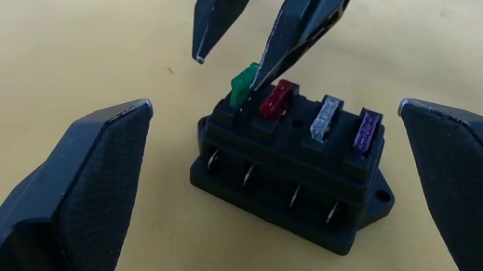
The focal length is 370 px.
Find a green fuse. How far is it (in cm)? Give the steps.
Location: (242, 85)
Edge pixels: (231, 106), (248, 66)
Apparent span = sqrt((248 - 231)^2 + (106 - 66)^2) = 43 px
Physical span ≈ 1.7 cm
Distance = focal length * physical span / apparent span = 370 * 1.7 / 43 = 14.6 cm
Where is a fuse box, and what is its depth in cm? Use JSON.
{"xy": [291, 166], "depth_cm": 12.7}
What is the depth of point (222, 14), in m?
0.144
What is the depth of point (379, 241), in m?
0.134
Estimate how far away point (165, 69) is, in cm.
19.8
